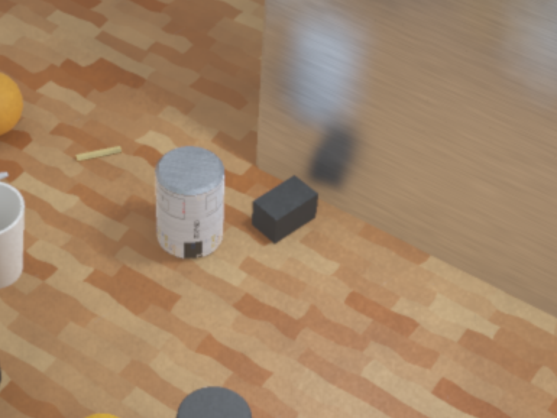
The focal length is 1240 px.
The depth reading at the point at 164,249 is 4.5 ft.
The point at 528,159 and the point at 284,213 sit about 0.9 ft from each other.
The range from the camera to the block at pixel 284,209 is 4.5 ft.
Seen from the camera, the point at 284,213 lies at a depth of 4.5 ft.
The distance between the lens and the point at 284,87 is 4.5 ft.
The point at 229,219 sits 4.7 ft from the camera.
